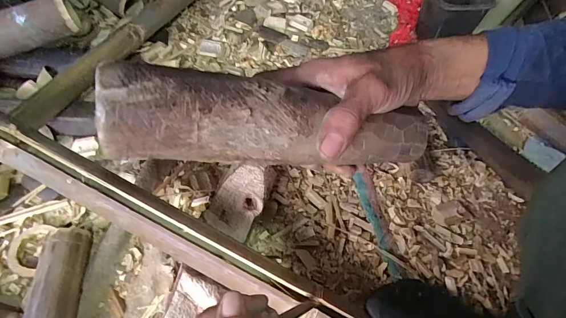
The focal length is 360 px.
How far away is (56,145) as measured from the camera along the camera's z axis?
1.515ft

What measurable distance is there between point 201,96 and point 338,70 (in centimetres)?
11.4

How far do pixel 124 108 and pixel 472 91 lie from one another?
11.50 inches

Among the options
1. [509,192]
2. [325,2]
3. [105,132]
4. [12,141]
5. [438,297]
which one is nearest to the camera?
[105,132]

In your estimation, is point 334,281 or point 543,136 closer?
point 334,281

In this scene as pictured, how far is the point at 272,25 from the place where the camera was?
0.785 meters

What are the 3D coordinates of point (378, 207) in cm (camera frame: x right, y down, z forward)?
(15.3, 7.7, 57.7)

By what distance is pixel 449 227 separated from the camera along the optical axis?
1.868 feet

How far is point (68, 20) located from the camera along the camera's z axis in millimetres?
506

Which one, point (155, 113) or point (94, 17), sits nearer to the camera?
point (155, 113)

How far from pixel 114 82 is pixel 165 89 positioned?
3.0 centimetres

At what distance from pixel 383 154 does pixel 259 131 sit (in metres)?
0.109

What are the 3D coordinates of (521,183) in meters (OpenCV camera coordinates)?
(0.399, 0.041, 0.603)

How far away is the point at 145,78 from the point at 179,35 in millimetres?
589

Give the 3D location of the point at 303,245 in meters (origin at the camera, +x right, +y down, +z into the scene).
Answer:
(0.032, 0.132, 0.545)

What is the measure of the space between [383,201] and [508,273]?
20.9 centimetres

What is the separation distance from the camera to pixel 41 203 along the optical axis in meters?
0.545

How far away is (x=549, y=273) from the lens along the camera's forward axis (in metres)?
0.316

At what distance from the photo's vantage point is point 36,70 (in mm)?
646

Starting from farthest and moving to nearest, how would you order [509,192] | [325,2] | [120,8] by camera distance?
[325,2], [120,8], [509,192]

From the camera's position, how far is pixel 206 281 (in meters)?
0.456

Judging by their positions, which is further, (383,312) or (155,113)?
(383,312)

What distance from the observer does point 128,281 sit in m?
0.502
